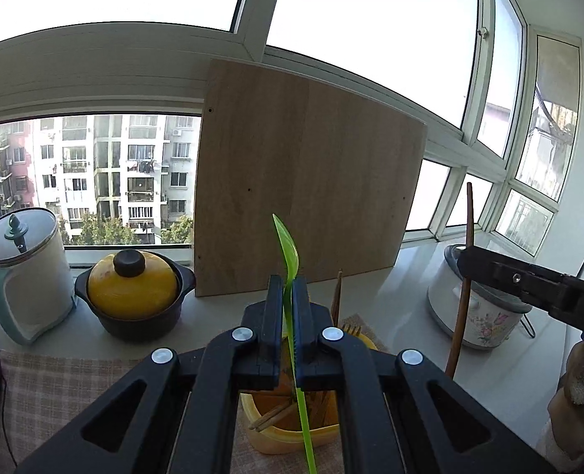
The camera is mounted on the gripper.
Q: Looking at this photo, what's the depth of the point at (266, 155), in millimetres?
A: Around 407 millimetres.
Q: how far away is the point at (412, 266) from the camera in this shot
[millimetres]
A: Around 745 millimetres.
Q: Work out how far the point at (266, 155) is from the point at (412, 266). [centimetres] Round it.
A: Around 59 centimetres.
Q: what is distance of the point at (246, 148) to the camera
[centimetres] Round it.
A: Around 39 centimetres.
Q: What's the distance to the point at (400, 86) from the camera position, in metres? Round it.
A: Around 0.59 metres.
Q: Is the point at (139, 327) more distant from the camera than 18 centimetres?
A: Yes.
